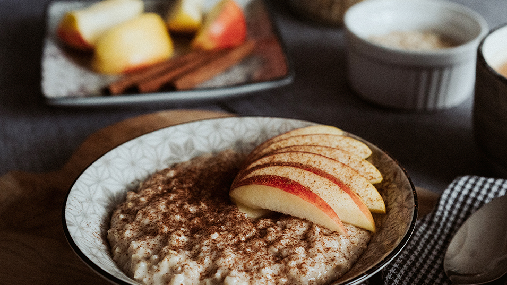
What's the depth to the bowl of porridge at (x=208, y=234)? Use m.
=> Roughly 0.368 metres.
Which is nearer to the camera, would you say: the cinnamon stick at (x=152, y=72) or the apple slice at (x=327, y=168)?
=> the apple slice
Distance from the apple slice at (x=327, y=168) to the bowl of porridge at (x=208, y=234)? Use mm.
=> About 66 millimetres.
